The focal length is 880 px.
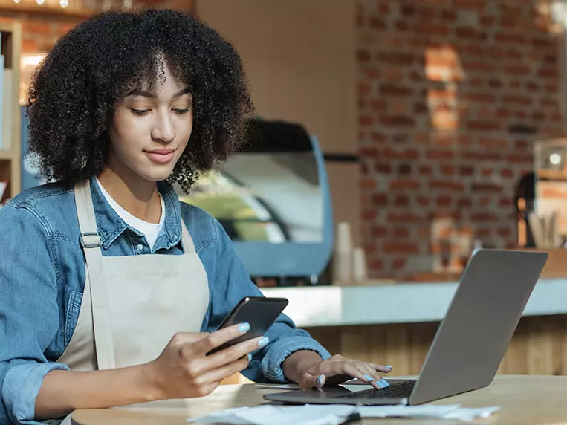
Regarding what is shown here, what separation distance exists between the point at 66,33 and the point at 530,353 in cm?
141

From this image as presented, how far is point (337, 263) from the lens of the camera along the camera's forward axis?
9.57 ft

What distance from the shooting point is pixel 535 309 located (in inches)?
81.8

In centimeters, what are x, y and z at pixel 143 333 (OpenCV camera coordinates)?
(-20, 17, 128)

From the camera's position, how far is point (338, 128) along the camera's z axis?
464 cm

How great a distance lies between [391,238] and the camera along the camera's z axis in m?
4.82

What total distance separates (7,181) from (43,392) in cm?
113

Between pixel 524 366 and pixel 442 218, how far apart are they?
279 centimetres

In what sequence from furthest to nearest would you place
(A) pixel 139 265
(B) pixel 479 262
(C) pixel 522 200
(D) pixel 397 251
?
(D) pixel 397 251
(C) pixel 522 200
(A) pixel 139 265
(B) pixel 479 262

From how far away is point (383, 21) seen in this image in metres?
4.85

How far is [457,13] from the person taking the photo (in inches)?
200

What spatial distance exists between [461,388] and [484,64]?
4.27m

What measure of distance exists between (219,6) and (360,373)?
11.3 feet

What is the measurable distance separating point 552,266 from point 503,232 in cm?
252

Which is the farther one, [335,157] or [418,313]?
[335,157]

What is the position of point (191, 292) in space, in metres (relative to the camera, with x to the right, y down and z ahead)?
(-0.14, 0.12, 1.35)

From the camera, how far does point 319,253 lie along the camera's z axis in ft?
9.62

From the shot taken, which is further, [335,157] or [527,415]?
[335,157]

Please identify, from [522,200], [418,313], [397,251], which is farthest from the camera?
[397,251]

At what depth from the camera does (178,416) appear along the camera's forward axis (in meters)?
0.99

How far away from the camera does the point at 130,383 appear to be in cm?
105

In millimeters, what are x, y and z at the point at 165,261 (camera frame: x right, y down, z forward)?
(-177, 74, 1326)

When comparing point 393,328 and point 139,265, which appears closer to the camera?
point 139,265
